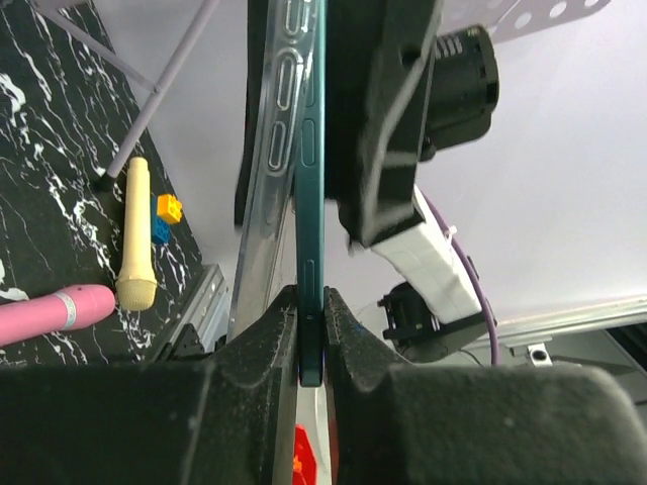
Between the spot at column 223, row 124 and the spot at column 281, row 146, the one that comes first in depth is the spot at column 281, row 146.
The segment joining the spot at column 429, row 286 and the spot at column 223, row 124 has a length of 48.5cm.
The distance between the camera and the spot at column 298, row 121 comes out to 9.6cm.
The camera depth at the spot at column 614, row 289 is 84.0cm.
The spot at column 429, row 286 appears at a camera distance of 40.8cm.
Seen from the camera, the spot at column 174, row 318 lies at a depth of 64.7cm.
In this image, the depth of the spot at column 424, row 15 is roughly 15.1cm.
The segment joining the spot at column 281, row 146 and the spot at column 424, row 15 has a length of 9.7cm.
